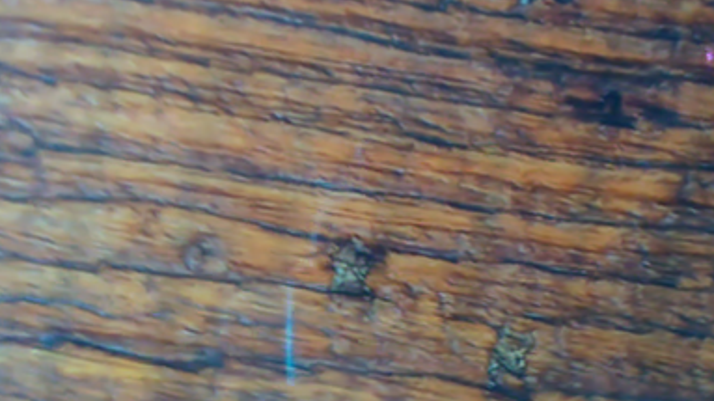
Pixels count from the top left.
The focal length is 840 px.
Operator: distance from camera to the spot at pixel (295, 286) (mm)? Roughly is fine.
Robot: 351 mm
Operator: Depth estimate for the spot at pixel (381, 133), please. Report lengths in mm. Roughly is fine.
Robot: 347 mm
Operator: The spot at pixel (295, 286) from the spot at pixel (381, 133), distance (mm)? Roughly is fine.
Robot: 73 mm
